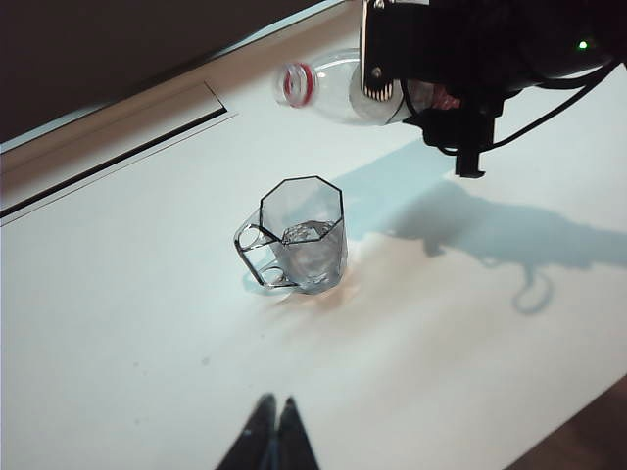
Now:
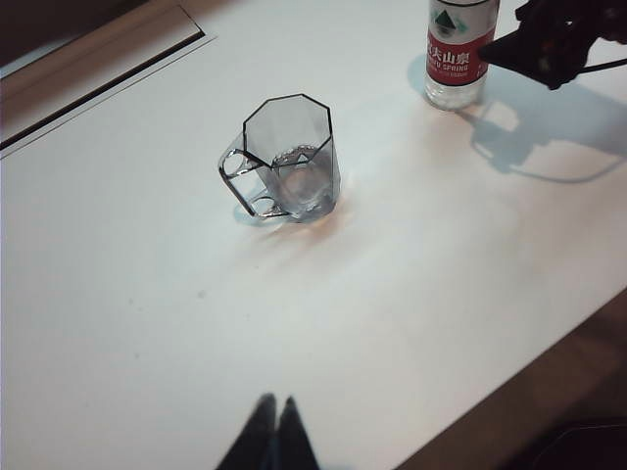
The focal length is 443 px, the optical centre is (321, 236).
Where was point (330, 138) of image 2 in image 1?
[341, 218]
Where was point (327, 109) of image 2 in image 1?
[340, 191]
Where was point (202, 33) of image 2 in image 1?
[224, 110]
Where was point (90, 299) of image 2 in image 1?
[96, 360]
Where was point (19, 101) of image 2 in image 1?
[44, 162]
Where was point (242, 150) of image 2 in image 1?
[258, 225]
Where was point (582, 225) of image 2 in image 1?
[579, 310]
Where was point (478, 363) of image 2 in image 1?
[480, 447]
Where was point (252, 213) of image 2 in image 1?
[261, 283]
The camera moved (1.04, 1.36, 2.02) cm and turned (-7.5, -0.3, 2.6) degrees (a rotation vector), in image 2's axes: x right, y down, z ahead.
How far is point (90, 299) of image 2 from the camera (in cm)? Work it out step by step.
Match in image 1: (96, 360)
Lens distortion: small
Without the rotation = (96, 360) rotated by (7.5, 0.3, -2.6) degrees = (110, 309)
Disparity in x = 110 - 90 = 20 px
Pixels from centre = 110 - 321 = -211 px
Depth = (focal length * move right - pixels from centre * move ahead) / disparity = (443 * 1.04 - (-211) * 2.02) / 20 = (460.72 - (-426.22)) / 20 = 886.94 / 20 = 44.3 cm
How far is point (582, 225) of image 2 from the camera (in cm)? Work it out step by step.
Match in image 1: (579, 310)
Lens distortion: small
Without the rotation = (579, 310) rotated by (7.5, 0.3, -2.6) degrees = (581, 240)
Disparity in y = 240 - 225 = 15 px
Pixels from centre = 240 - 236 = 4 px
Depth = (focal length * move down - pixels from centre * move ahead) / disparity = (443 * 1.36 - 4 * 2.02) / 15 = (602.48 - 8.08) / 15 = 594.4 / 15 = 39.6 cm
